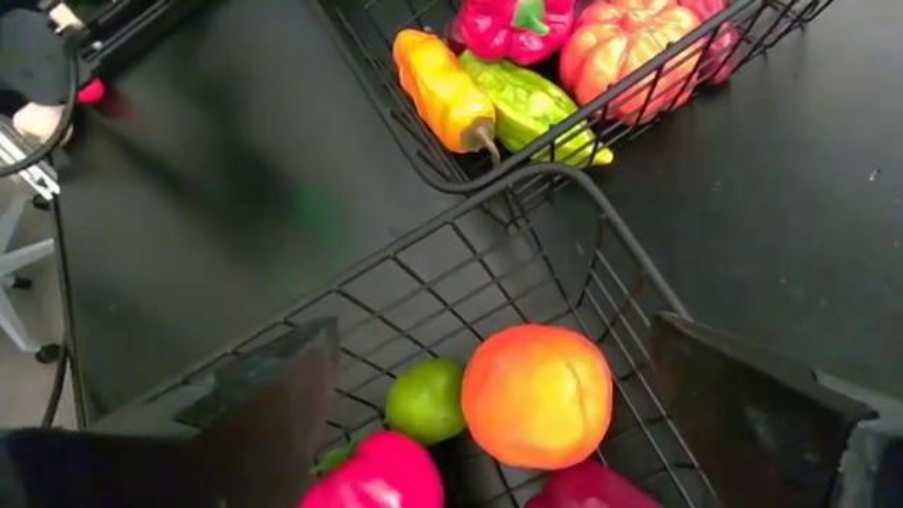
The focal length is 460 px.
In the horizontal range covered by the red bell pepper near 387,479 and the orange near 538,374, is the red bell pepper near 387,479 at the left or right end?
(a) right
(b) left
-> (b) left
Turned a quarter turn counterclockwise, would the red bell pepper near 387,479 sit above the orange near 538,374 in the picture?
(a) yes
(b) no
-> (b) no
